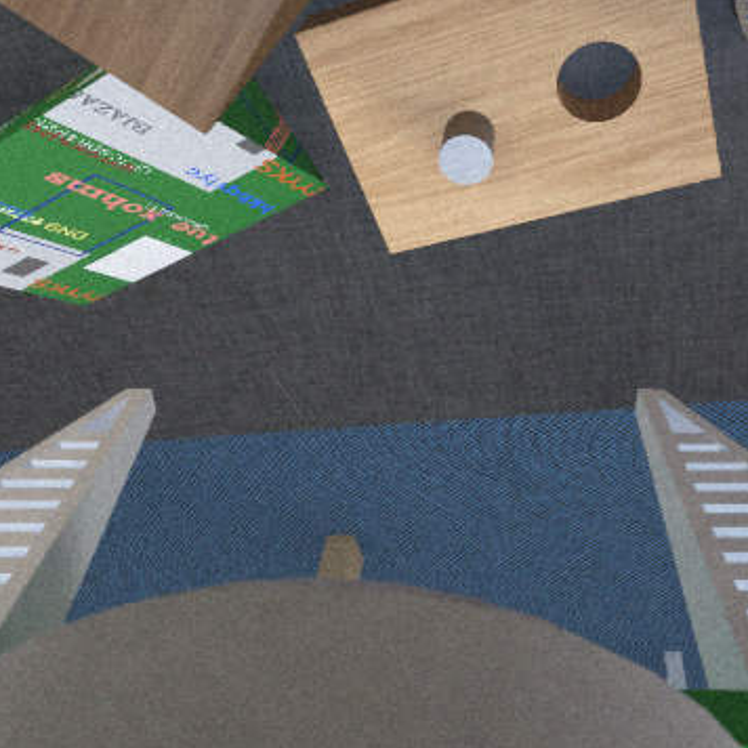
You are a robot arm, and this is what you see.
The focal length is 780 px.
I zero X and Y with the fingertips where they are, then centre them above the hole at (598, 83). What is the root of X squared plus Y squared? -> ~45 mm.
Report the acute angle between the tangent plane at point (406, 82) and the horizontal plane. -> ~0°.
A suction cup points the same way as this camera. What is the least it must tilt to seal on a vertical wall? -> ~46°.
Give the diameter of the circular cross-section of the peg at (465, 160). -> ~18 mm.
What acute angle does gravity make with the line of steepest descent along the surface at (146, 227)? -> ~52°.
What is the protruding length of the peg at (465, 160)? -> ~19 mm.
